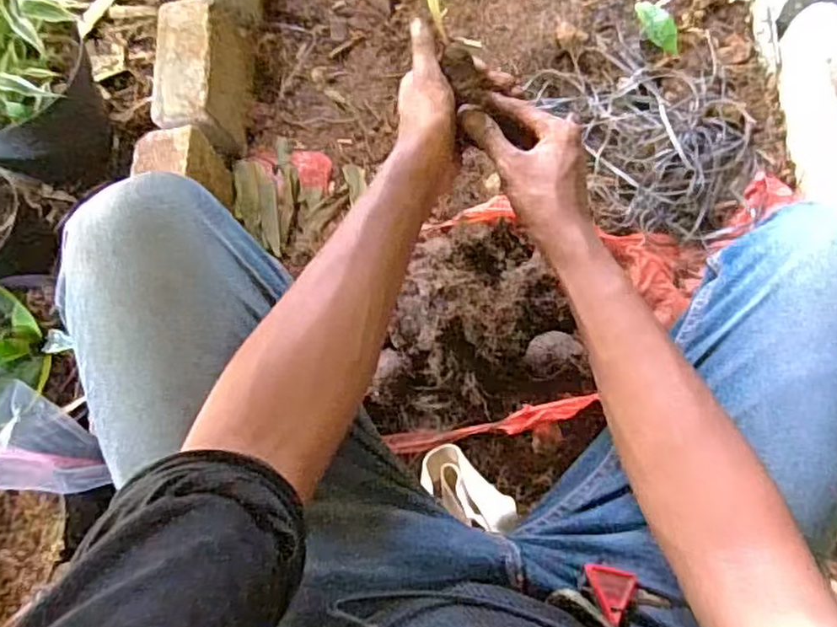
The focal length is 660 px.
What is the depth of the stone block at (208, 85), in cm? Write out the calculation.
Endpoints: (163, 5), (237, 156)
True span ~ 22.7 cm
Apparent span = sqrt((237 - 163)**2 + (156 - 5)**2) = 168 px
Distance = focal length * true span / apparent span = 660 * 22.7 / 168 = 89.2 cm
